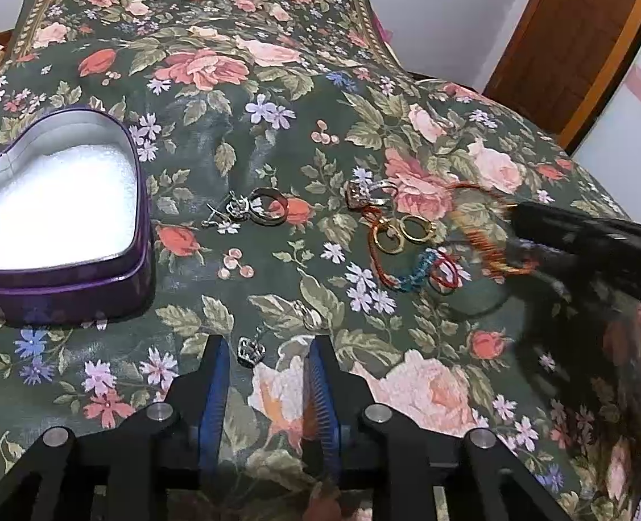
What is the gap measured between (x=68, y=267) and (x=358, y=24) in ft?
2.496

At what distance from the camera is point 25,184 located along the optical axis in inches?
4.00

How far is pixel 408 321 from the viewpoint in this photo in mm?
151

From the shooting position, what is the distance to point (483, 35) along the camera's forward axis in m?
1.606

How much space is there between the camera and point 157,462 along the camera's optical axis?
58 mm

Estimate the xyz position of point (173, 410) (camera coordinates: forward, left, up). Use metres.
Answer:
(0.073, 0.034, -0.036)

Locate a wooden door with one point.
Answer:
(578, 0)

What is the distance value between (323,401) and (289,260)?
0.249 feet

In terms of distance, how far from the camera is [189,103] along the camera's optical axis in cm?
16.6

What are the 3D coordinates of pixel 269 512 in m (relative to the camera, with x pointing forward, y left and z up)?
(0.086, 0.013, -0.077)

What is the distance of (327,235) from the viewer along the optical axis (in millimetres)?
168

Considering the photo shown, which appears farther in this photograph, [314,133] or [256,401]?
[314,133]

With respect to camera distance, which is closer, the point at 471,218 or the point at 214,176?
the point at 214,176

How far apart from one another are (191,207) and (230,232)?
2.3 centimetres

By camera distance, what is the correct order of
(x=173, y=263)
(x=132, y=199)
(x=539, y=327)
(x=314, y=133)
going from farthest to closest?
1. (x=314, y=133)
2. (x=539, y=327)
3. (x=173, y=263)
4. (x=132, y=199)

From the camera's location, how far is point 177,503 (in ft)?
0.253

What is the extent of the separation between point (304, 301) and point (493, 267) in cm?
11.2

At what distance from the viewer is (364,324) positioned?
0.142 meters
